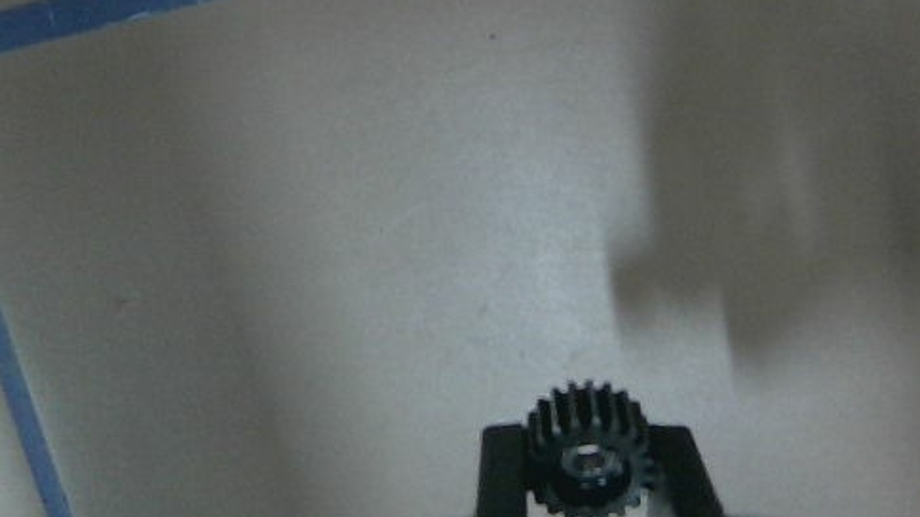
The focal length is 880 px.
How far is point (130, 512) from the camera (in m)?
0.248
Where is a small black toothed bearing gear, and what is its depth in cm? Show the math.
Position in the image: (590, 459)
Endpoints: (528, 456), (648, 447)
Size in pixels = √((648 - 528)² + (456 - 447)²) = 120 px
Real size ≈ 2.0 cm
Distance from the camera = focal length × real size / size in pixels = 880 × 2.0 / 120 = 14.7 cm
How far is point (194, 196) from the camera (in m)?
0.213
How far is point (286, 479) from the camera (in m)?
0.226
